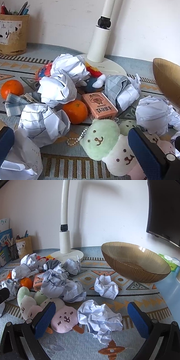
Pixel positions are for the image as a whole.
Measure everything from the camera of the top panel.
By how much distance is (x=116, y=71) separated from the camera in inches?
14.67

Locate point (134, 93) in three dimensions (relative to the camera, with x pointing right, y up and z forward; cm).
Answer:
(8.2, -0.7, 23.7)

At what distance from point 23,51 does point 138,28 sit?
38.6 centimetres

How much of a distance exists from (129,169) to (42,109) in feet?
0.405

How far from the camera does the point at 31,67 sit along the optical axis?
0.309 meters

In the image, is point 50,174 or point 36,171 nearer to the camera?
point 36,171

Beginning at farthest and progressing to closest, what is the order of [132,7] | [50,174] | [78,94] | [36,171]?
[132,7] > [78,94] > [50,174] > [36,171]

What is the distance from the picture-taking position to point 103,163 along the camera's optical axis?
159mm

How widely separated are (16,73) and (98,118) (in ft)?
0.673

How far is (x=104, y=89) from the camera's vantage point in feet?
0.869

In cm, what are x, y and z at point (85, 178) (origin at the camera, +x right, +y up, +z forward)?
(-0.2, -10.4, 13.6)

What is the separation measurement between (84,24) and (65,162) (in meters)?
0.387

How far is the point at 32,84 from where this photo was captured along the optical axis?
0.255 metres

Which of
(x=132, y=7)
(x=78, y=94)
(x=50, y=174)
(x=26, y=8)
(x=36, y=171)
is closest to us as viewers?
(x=36, y=171)

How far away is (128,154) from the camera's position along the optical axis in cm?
13.8

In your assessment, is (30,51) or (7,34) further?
(30,51)

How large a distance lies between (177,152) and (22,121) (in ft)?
0.760

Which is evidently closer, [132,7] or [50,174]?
[50,174]

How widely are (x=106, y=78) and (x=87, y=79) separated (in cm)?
3.8

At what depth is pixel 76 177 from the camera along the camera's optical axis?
134 mm

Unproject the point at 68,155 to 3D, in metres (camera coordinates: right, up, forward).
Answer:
(-0.025, -0.083, 0.156)

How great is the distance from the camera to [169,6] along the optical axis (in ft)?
1.219

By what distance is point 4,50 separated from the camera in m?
0.314
